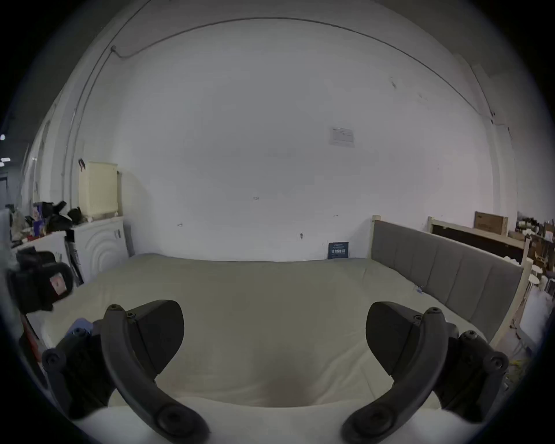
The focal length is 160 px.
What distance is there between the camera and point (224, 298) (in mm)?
701

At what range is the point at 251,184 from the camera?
1168 millimetres

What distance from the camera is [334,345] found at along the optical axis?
1.386 feet

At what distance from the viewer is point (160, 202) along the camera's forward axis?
1.158 m

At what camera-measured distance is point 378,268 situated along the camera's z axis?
3.031 feet

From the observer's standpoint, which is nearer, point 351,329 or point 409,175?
point 351,329

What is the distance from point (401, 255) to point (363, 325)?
56.2cm

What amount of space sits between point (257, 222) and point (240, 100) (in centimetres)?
100.5

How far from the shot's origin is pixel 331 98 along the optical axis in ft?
3.503

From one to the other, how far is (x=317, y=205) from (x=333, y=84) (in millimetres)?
1100

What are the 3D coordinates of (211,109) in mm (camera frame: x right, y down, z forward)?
(-538, -923, 1063)

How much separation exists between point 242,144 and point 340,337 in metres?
1.278

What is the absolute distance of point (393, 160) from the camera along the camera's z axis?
1164 mm

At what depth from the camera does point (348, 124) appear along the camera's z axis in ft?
3.641

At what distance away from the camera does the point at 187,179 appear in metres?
1.142

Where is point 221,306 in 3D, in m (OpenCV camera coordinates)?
(-0.246, 0.369, 0.639)

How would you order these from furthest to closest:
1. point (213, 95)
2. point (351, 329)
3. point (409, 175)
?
point (409, 175) → point (213, 95) → point (351, 329)

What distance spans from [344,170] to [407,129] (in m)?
0.926

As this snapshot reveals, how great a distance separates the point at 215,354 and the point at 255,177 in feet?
3.532

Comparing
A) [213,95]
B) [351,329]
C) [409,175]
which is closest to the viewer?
[351,329]

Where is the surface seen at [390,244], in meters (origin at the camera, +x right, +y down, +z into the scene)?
(0.755, 0.144, 0.923)

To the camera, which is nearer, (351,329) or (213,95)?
(351,329)
